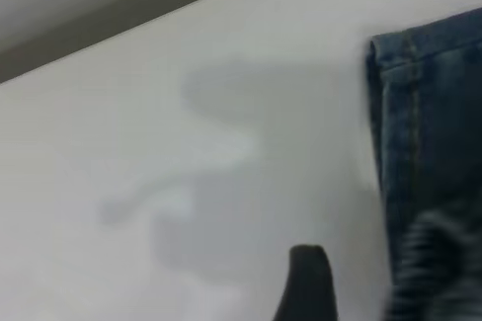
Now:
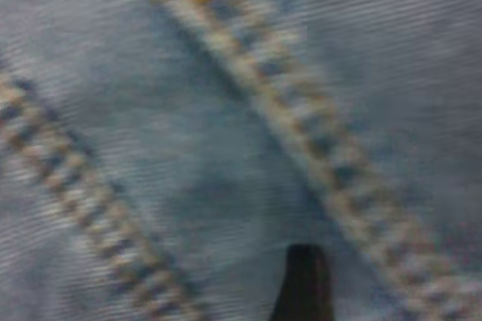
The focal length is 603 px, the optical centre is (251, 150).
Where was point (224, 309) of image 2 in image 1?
out of view
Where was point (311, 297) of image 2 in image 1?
on the gripper
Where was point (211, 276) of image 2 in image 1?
out of view
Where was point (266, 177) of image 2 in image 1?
out of view
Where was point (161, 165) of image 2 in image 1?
out of view
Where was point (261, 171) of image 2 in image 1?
out of view
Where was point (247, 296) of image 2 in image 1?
out of view
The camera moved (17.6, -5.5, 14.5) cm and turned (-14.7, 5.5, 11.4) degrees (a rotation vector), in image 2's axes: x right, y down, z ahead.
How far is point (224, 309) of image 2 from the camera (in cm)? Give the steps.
Same point in image 1: out of view, so can't triangulate
Estimated depth ≈ 13.2 cm
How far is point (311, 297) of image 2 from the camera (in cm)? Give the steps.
Same point in image 1: it moves with the camera, so can't triangulate
Estimated depth ≈ 10.2 cm
